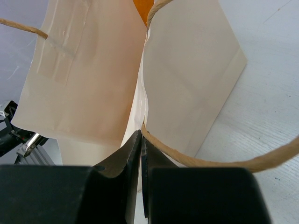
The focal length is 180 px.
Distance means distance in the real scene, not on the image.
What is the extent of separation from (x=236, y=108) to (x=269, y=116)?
58 mm

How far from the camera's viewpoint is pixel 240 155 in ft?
1.119

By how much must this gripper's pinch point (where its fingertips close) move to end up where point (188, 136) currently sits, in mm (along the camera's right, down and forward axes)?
(74, 23, 174)

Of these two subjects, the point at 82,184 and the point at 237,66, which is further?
the point at 237,66

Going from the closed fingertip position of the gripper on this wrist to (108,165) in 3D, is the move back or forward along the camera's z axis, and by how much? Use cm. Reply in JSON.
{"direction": "back", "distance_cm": 6.9}

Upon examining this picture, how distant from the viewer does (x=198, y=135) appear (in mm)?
354

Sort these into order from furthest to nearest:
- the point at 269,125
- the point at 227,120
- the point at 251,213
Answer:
the point at 227,120 → the point at 269,125 → the point at 251,213

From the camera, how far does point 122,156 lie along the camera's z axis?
0.093 metres

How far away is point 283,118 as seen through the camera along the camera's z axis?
318 millimetres

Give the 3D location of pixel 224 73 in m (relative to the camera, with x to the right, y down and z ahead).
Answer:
(0.131, -0.074, 0.321)

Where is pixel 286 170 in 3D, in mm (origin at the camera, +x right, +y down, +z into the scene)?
(228, 93, 302)

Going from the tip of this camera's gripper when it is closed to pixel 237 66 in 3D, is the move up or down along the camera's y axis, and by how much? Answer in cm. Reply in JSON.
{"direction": "up", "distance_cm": 10.9}

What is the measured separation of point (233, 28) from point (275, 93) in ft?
0.557

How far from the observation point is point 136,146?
0.111 meters

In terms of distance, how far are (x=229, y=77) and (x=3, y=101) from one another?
0.712m

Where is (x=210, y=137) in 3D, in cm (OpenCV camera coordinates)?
(12.4, 4.7, 37.6)

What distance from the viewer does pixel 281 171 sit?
30.4 cm

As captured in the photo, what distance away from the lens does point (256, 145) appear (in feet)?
1.085

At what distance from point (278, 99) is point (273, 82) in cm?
3.4

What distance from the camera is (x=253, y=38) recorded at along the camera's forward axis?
14.60 inches

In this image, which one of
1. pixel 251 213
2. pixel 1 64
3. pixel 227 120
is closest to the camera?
pixel 251 213

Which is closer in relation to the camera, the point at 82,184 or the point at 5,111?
the point at 82,184

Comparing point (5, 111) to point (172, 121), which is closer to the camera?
point (172, 121)

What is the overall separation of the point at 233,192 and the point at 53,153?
71.5 centimetres

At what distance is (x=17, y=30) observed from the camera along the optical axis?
563 millimetres

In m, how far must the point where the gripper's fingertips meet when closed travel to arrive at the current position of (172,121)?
0.128
